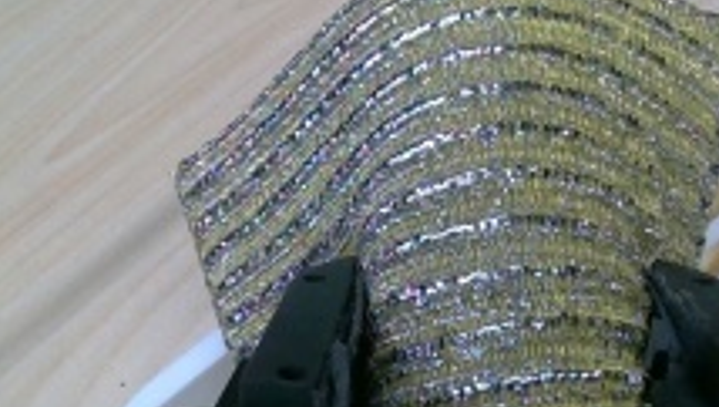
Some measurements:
Input: The surface at (596,75) — depth?
Output: 4.0 inches
Input: Give me the direct distance from the surface at (472,294) to the surface at (122,378).
Output: 4.9 inches
Input: Check whether the distance from the camera to the surface at (556,109) is below 5.5 inches.
Output: yes
